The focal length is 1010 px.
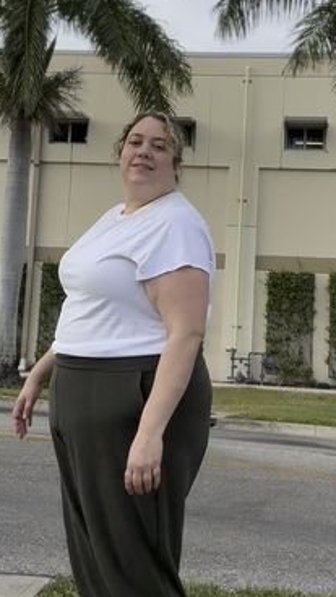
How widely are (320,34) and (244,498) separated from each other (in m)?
10.5

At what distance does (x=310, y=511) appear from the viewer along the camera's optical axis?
7.51 metres

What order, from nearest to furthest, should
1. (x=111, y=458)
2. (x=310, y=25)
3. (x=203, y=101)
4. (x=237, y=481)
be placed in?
1. (x=111, y=458)
2. (x=237, y=481)
3. (x=310, y=25)
4. (x=203, y=101)

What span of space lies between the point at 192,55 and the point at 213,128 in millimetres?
2022

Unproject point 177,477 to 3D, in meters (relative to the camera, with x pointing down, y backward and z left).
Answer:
(0.49, -2.81, -0.03)

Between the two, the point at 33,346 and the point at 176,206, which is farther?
the point at 33,346

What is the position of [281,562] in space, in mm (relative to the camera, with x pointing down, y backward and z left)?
(1502, -5944, -651)

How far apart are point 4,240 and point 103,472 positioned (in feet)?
53.1

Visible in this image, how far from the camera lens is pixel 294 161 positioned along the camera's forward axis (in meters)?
24.7

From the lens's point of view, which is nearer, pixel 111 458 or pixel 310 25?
pixel 111 458

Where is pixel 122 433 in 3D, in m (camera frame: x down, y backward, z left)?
(0.36, -2.76, 0.12)

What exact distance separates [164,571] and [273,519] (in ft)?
14.5

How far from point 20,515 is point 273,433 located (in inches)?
283

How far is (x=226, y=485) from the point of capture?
27.9 ft

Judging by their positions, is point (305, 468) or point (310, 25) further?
point (310, 25)

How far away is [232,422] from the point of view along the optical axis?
14406 mm

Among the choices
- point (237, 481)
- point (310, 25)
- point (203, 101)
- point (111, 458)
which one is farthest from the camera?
point (203, 101)

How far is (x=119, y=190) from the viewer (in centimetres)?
2493

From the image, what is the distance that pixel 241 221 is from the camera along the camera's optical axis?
24.7m

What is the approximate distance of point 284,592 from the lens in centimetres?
503

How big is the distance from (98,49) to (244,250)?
324 inches

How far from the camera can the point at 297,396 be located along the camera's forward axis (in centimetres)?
1996

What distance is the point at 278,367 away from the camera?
79.7 ft
